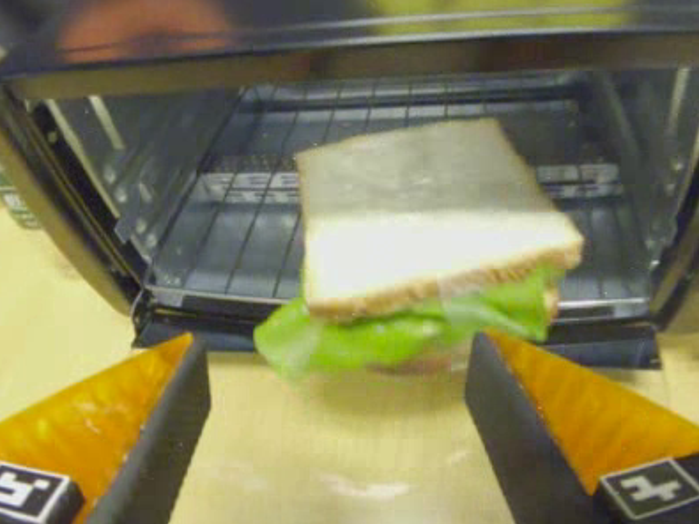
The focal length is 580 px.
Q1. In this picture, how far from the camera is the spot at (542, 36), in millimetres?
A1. 142

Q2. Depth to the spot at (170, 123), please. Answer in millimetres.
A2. 278

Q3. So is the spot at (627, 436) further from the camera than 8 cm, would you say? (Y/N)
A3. Y

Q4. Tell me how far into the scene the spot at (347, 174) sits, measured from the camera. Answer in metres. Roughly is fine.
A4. 0.27

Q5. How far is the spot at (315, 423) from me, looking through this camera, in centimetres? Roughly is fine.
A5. 28

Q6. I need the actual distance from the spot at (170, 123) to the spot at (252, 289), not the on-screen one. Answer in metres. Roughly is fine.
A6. 0.11

